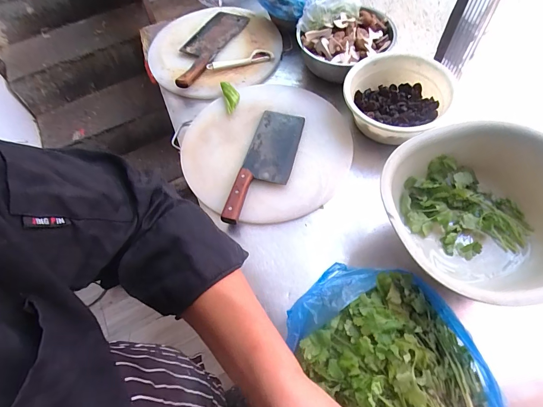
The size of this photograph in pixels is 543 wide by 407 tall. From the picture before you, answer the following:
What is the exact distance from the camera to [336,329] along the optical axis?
0.463m

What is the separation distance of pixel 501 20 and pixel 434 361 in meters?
0.801

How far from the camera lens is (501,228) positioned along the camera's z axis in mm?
510

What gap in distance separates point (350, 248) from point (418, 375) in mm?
230

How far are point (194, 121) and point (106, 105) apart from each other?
90.4 cm

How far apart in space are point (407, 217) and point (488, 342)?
67.0 centimetres

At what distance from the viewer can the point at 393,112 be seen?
72.5 cm

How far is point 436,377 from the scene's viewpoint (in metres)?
0.451

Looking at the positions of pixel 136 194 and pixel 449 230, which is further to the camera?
pixel 449 230

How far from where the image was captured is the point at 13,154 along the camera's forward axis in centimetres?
24.3

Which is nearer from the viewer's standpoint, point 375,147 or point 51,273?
point 51,273

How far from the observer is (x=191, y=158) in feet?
2.294

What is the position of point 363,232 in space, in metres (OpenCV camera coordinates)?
(0.175, 0.055, 0.620)

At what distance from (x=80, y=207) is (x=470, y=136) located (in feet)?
1.701

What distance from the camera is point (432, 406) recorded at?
16.70 inches

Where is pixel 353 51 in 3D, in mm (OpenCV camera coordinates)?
(198, -368, 790)

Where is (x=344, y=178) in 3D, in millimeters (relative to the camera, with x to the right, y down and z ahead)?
(151, -51, 672)

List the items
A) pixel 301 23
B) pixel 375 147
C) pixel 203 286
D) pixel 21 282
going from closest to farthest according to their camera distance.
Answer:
pixel 21 282 → pixel 203 286 → pixel 375 147 → pixel 301 23

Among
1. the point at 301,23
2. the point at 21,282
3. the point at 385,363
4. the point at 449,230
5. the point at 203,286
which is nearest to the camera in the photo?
the point at 21,282

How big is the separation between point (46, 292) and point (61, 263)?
0.077ft

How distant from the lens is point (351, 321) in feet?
1.526

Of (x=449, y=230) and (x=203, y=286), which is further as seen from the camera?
(x=449, y=230)

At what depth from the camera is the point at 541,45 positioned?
82.6cm
